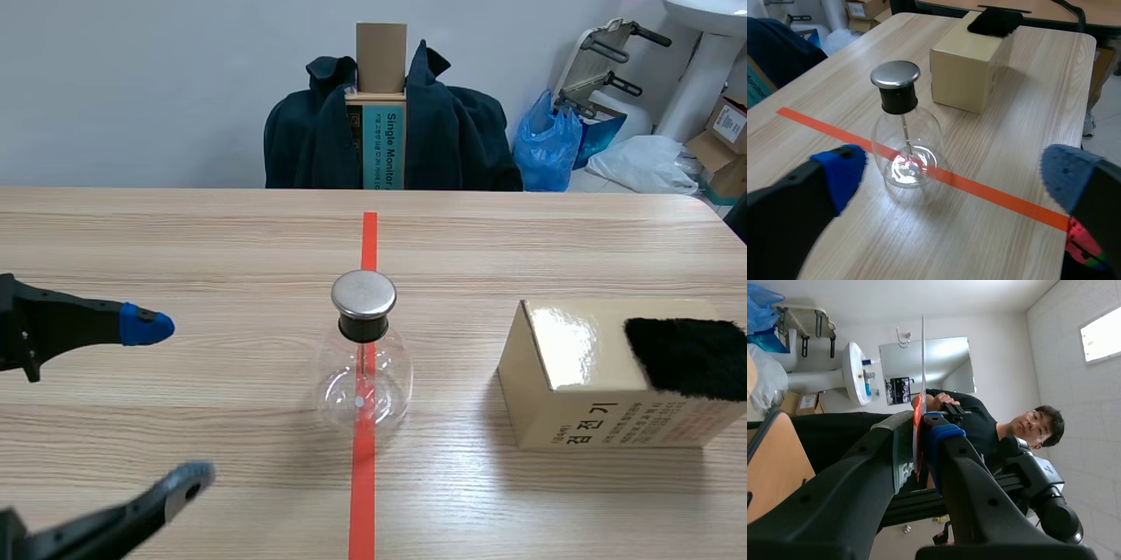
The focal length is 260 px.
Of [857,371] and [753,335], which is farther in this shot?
[857,371]

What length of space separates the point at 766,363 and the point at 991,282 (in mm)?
1721

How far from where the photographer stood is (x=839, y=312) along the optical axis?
80.41 inches

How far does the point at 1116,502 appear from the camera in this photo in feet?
5.52

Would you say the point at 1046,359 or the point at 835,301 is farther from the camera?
the point at 1046,359

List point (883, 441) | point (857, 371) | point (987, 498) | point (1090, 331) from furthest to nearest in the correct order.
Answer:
point (857, 371), point (1090, 331), point (883, 441), point (987, 498)

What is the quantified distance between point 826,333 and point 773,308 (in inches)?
16.90

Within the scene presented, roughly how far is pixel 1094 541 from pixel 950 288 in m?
2.26

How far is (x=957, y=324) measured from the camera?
2.40 meters

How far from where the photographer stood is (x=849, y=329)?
2.34 metres

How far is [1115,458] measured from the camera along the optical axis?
64.50 inches

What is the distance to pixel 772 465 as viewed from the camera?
0.60 metres

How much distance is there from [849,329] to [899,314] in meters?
0.50

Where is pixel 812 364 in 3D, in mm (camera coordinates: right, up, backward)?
(-1092, 496, -2311)

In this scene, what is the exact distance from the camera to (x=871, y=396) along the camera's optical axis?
8.034ft

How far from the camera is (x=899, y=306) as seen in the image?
6.803ft

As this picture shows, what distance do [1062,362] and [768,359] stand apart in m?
2.23

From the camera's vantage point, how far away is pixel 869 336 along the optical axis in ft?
7.77

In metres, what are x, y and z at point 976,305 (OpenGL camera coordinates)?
(0.372, 1.000, -2.171)

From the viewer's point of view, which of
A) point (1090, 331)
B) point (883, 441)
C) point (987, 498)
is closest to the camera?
point (987, 498)

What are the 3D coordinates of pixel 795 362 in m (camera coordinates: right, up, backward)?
(-1.171, 0.489, -2.175)

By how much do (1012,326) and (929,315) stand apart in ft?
2.65

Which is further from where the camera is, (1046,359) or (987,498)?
(1046,359)
